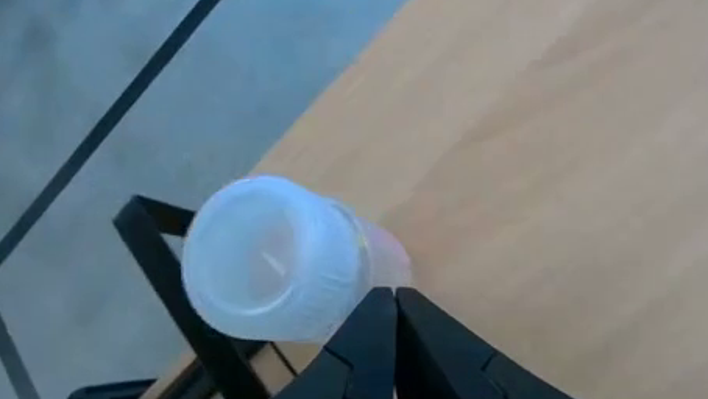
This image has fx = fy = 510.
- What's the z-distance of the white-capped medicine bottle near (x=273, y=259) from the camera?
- 0.103 m
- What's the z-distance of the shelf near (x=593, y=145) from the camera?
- 0.135 m
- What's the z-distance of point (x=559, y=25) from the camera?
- 0.147 m
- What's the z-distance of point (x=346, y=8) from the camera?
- 1.389 m
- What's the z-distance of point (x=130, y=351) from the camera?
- 1.375 m
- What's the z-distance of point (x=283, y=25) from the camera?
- 1.459 m
